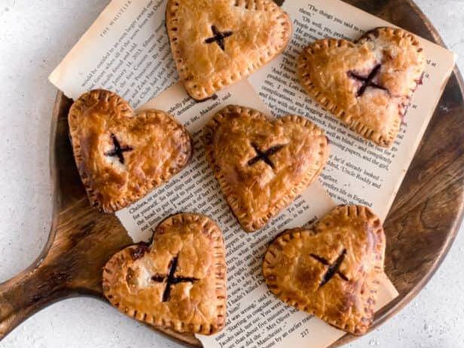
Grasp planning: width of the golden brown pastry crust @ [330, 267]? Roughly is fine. Approx. 3 in
